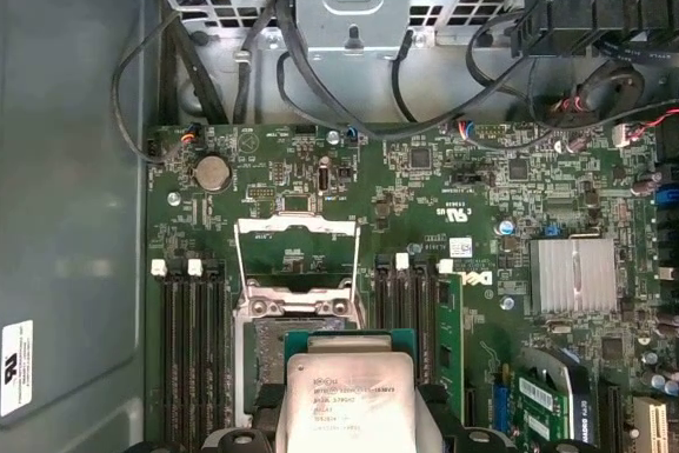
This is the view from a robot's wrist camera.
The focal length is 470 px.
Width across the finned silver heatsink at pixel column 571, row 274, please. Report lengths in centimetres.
4.7 centimetres

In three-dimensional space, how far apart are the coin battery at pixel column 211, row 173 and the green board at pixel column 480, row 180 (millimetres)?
155 millimetres

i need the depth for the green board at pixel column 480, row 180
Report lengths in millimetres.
266 millimetres

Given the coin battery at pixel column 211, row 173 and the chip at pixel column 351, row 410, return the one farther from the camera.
the coin battery

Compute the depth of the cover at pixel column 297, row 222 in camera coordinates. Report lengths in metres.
0.267 metres

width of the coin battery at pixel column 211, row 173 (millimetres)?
22 millimetres

